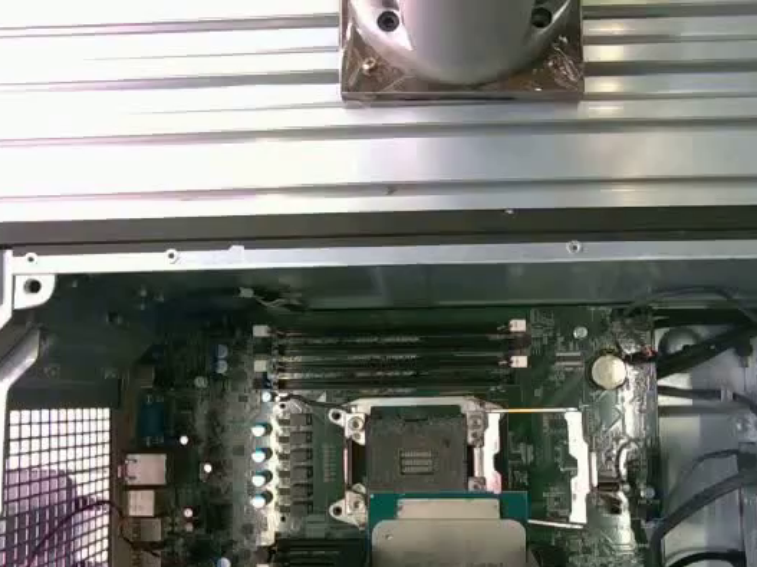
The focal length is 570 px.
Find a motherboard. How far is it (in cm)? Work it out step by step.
Location: (275, 416)
Edge pixels: (119, 460), (656, 465)
Span in the image = √((656 − 119)² + (465 − 460)²) = 537 px
Real span ≈ 30.3 cm
Depth = focal length × real span ÷ span in the image = 570 × 30.3 ÷ 537 = 32.2 cm
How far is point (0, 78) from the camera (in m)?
0.368
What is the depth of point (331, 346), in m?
0.340
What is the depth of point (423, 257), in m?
0.194
